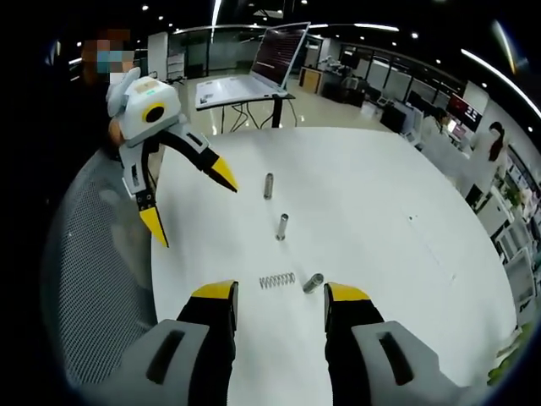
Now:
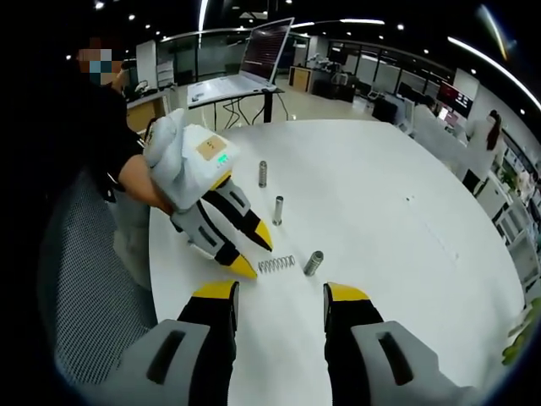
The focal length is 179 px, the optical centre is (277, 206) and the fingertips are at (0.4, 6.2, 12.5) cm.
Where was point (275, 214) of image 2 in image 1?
[278, 230]
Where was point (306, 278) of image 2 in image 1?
[305, 295]
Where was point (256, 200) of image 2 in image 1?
[260, 211]
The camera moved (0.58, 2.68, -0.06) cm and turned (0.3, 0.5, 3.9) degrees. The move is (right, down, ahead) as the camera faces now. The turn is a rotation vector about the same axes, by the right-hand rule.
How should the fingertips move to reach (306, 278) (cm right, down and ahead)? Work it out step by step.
Same point in image 1: (305, 295)
Lens distortion: too large to triangulate
Depth by eye ~ 24.6 cm
Right of the camera ~ 4.2 cm
Down from the camera ~ 10.5 cm
Offset = (right, down, depth) - fingertips = (4.2, 10.5, 24.6) - (0.4, 6.2, 12.5) = (3.8, 4.3, 12.1) cm
Between the fingers? no
